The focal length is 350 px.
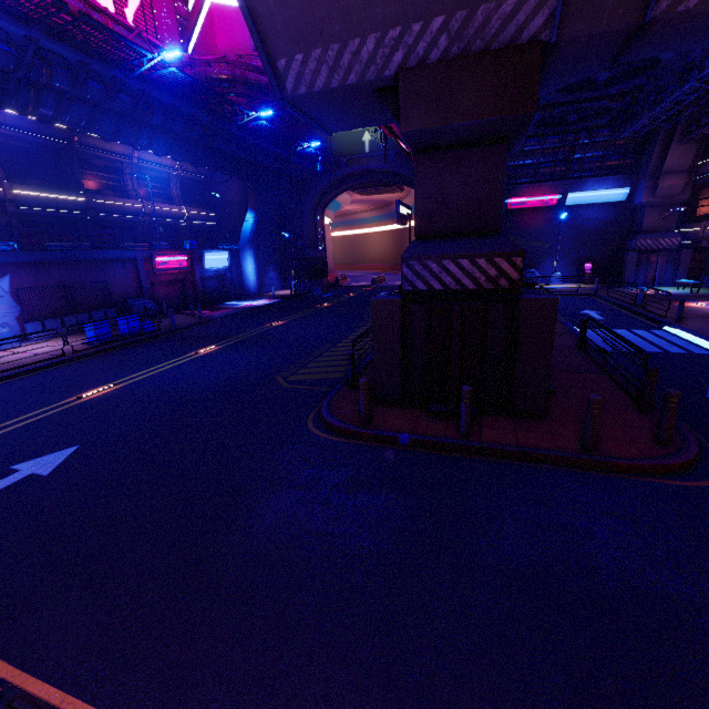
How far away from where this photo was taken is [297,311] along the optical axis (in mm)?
25859

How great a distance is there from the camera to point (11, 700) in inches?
86.0

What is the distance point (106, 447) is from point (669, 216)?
3793 centimetres

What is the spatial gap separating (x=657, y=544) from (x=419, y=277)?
249 inches

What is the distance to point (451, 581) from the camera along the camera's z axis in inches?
174

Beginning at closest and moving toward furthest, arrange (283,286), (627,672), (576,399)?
1. (627,672)
2. (576,399)
3. (283,286)

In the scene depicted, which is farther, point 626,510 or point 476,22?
point 476,22

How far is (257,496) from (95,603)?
2.40 metres

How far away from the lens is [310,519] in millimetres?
5566

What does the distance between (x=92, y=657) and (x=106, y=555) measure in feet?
5.08

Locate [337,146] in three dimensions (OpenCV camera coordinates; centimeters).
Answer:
(-169, -2047, 3494)

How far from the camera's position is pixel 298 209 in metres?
38.7

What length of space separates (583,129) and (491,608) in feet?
116

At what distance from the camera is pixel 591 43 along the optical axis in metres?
6.79

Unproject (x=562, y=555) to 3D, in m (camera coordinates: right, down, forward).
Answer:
(2.75, 2.66, 4.70)

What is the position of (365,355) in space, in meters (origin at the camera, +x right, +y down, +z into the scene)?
(0.42, 0.02, 14.23)

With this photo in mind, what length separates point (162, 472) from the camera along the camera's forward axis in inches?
275

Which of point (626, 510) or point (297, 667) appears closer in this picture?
point (297, 667)

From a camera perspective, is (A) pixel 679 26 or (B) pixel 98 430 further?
(B) pixel 98 430

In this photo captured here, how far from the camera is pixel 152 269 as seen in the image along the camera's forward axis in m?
26.2

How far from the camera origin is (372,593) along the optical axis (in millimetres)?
4309

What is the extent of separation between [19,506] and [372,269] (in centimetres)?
7062

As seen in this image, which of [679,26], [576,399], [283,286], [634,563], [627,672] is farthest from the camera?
[283,286]
